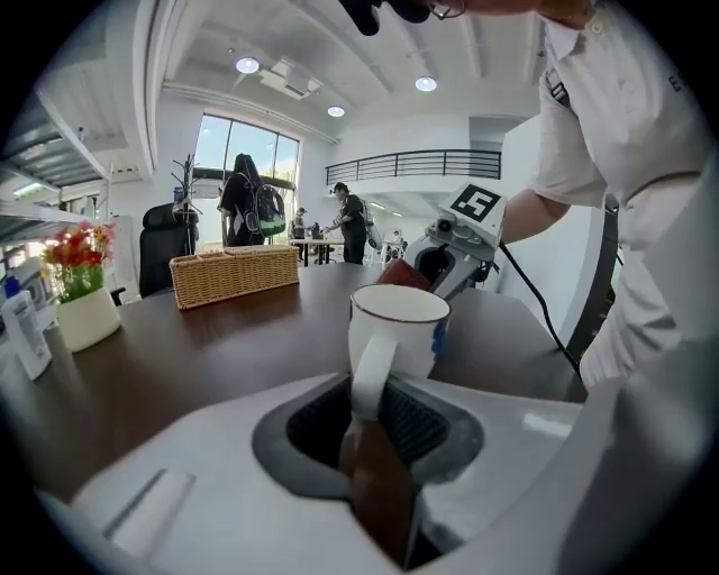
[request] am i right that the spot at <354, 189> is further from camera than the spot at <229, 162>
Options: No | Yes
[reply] Yes
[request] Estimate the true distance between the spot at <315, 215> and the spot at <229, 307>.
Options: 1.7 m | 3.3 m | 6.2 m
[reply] 6.2 m
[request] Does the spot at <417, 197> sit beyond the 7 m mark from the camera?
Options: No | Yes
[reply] No
